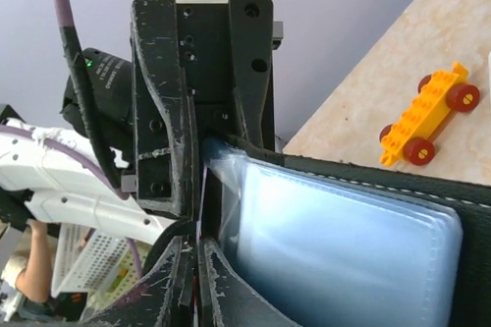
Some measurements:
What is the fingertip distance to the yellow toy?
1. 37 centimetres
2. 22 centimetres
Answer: 1. 37 centimetres
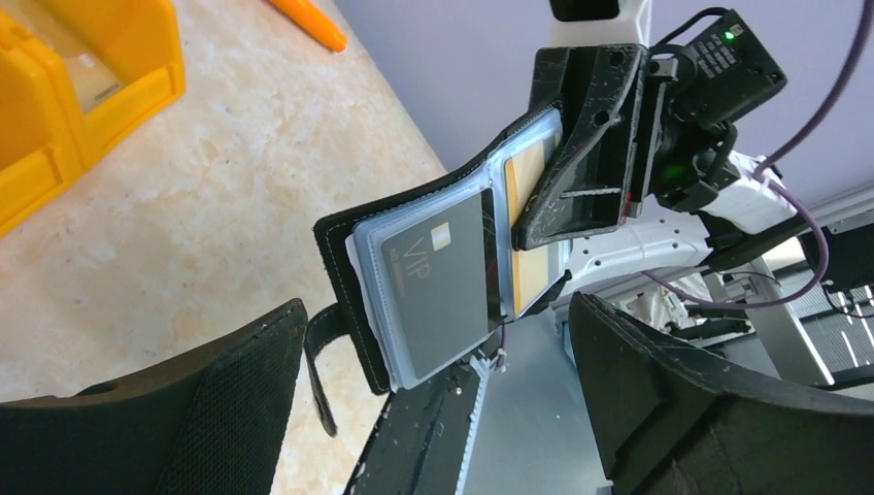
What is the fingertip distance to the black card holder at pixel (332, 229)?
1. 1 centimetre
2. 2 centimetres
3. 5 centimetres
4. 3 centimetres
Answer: 3. 5 centimetres
